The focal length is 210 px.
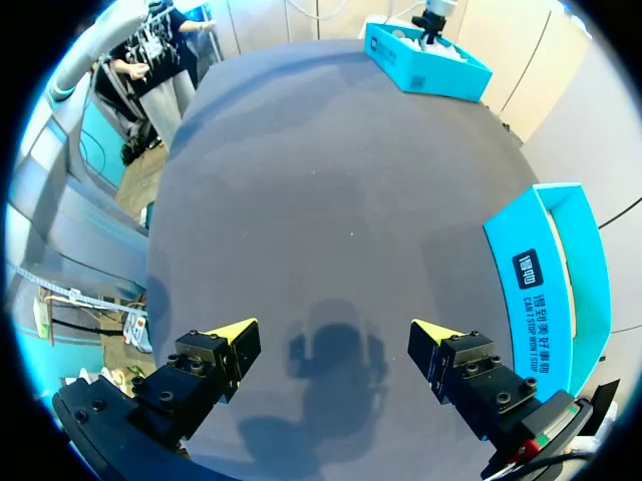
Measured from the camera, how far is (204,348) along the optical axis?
6.4 cm

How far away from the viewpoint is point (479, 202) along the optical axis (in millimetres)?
332

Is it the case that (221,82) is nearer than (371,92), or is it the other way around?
(371,92)

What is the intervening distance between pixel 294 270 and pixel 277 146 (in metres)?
0.246

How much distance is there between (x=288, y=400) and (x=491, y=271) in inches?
15.09

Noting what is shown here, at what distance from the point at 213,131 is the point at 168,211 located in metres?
0.224

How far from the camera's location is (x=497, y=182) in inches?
13.81

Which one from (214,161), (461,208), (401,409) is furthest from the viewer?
(214,161)

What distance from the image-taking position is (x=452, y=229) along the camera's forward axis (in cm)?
31.4

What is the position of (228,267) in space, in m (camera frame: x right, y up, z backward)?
(-0.164, -0.032, -0.295)

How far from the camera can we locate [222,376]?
0.217 feet

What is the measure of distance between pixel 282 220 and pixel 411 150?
280 millimetres

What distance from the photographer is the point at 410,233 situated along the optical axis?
312 millimetres

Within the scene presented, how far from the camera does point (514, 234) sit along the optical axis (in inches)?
9.50

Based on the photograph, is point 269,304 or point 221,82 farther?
point 221,82

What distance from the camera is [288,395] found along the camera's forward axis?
23.8 centimetres

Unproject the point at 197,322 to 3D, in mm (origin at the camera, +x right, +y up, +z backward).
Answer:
(-218, -120, -267)

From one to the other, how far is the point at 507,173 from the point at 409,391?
0.510 m

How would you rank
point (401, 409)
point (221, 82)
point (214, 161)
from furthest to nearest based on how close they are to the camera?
point (221, 82), point (214, 161), point (401, 409)

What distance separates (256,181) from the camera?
0.342m

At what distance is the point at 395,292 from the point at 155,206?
0.502 m

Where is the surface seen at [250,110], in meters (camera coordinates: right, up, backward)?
(-0.210, 0.338, -0.414)

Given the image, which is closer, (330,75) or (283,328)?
(283,328)
